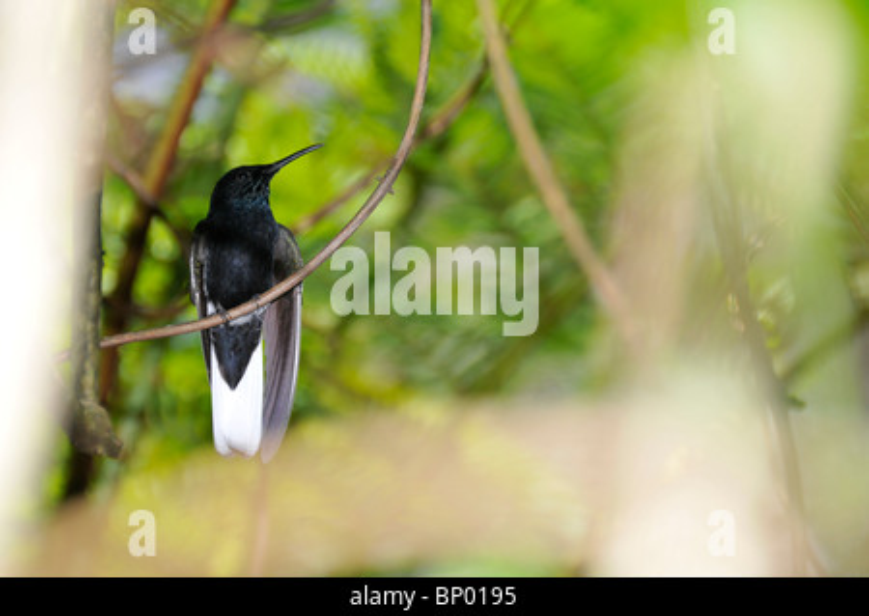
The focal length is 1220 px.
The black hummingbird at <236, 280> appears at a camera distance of 430 mm.
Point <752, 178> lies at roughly 446 mm from the camera.
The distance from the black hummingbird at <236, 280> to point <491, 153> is 104 mm.
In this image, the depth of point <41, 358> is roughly 429 mm.
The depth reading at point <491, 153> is 447 mm.
